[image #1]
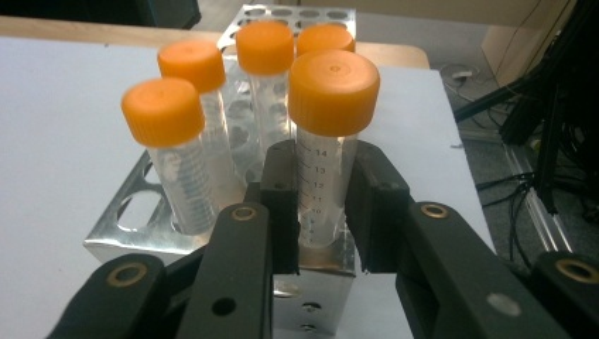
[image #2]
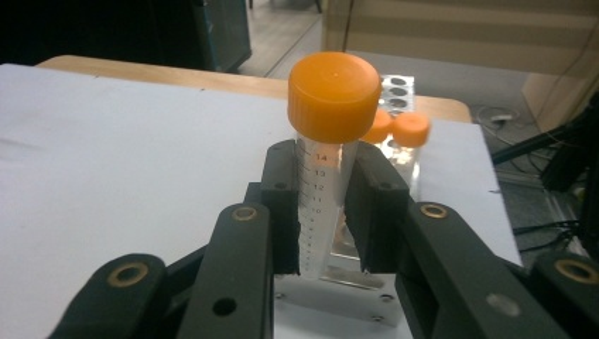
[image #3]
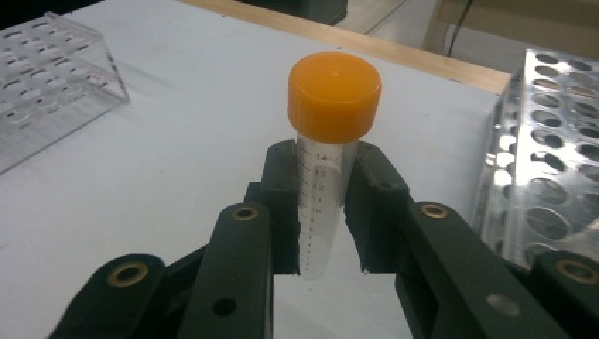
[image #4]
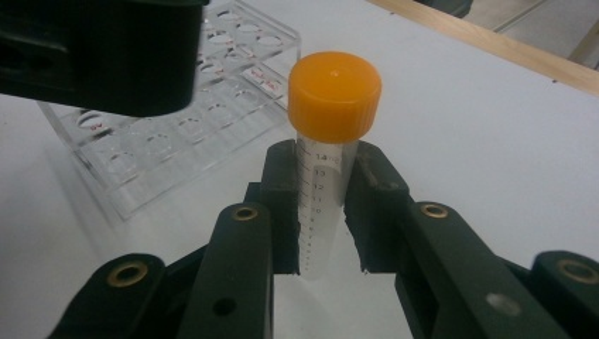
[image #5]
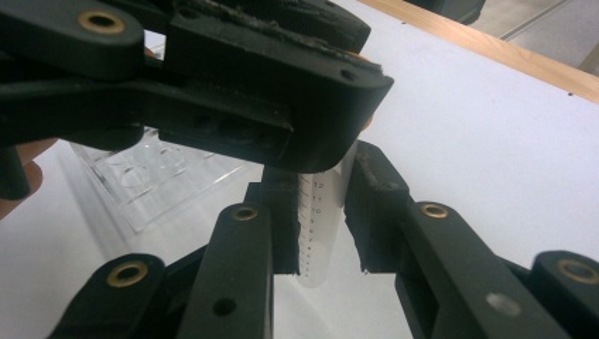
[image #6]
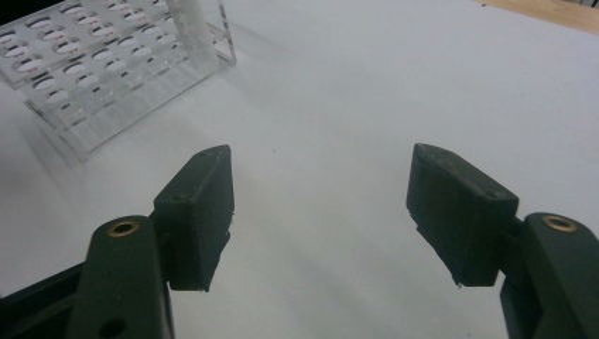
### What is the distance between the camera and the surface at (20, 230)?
19.5 cm

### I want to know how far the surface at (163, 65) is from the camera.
24.3 cm

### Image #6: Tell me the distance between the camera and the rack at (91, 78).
22.8 cm

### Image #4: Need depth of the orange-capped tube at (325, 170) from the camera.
7.7 cm

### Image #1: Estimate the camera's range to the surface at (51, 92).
30.9 cm

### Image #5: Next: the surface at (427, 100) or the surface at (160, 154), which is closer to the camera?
The surface at (160, 154)

